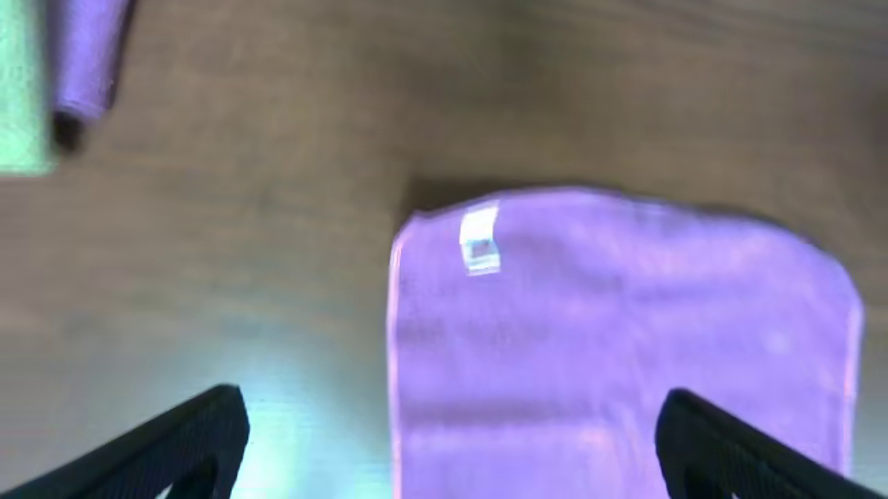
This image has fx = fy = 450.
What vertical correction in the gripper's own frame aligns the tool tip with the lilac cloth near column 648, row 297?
Down by 0.075m
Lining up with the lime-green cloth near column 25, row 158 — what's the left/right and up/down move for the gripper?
Left by 0.195m / up by 0.020m
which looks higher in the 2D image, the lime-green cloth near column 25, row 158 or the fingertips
The lime-green cloth near column 25, row 158
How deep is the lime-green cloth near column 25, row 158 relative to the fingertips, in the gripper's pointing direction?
0.132m
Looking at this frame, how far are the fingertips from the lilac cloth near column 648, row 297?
0.220m
